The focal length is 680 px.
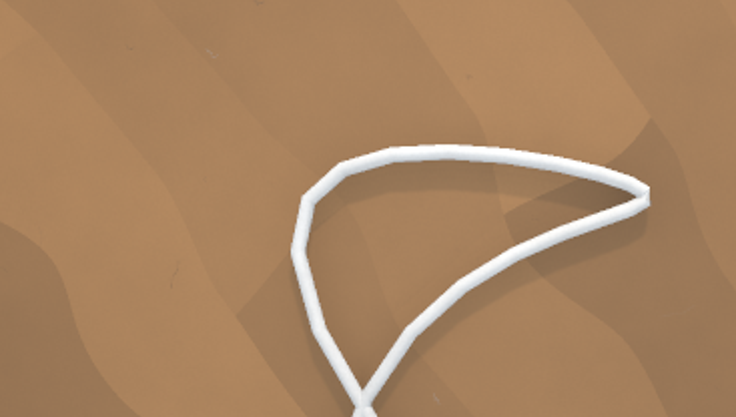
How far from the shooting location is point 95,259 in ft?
0.700

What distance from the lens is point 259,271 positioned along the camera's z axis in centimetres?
20.3

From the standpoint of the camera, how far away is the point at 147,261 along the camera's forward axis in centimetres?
21.0

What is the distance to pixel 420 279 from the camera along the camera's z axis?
193 mm

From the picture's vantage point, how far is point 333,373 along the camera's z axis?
19.8 cm

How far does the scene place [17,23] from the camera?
0.716 feet

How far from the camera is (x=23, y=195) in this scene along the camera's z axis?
0.218 m
